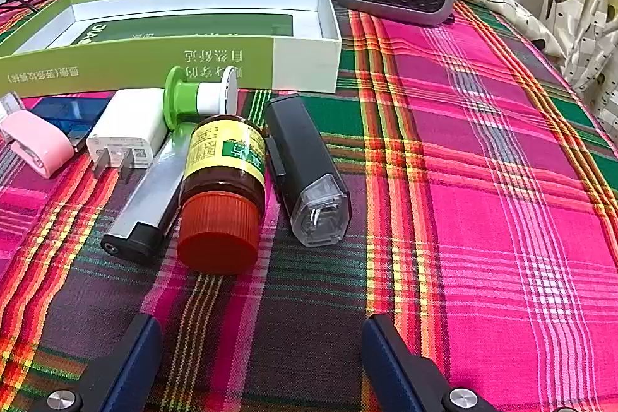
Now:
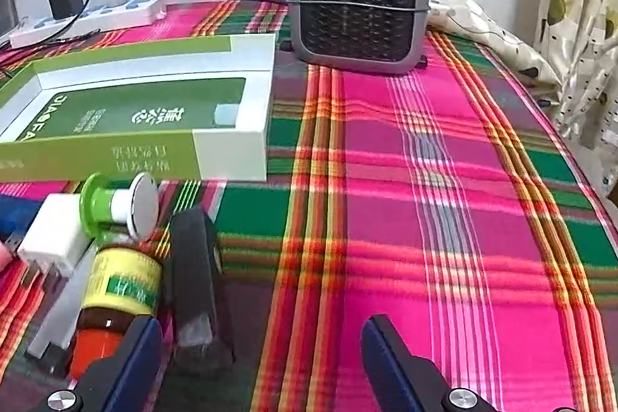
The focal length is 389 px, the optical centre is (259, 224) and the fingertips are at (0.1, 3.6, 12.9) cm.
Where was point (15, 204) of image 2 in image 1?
[71, 105]
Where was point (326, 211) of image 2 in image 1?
[397, 119]
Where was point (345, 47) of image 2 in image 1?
out of view
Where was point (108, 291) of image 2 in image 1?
[223, 154]
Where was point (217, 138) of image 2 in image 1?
[295, 45]
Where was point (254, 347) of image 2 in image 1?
[358, 224]
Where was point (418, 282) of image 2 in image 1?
[487, 181]
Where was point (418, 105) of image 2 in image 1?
[453, 51]
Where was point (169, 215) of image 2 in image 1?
[248, 113]
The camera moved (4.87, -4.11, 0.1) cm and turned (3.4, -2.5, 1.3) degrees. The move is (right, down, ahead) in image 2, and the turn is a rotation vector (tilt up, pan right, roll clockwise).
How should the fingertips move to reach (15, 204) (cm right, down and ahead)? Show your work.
In image 1: (71, 105)
Lens distortion: too large to triangulate
Depth ≈ 19.7 cm
Right of the camera ≈ -14.4 cm
Down from the camera ≈ -1.2 cm
Offset = (right, down, depth) - fingertips = (-14.4, -1.2, 19.7) - (0.1, 3.6, 12.9) = (-14.5, -4.8, 6.8) cm
Would closing now pinch that exact spot? no
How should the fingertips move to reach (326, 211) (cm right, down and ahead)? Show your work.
In image 1: (397, 119)
Lens distortion: too large to triangulate
Depth ≈ 19.9 cm
Right of the camera = (x - centre x) × depth / focal length = (326 - 259) × 19.9 / 389 = 3.4 cm
Down from the camera = (y - centre y) × depth / focal length = (211 - 224) × 19.9 / 389 = -0.7 cm
Offset = (right, down, depth) - fingertips = (3.4, -0.7, 19.9) - (0.1, 3.6, 12.9) = (3.3, -4.3, 7.0) cm
Would closing now pinch that exact spot? no
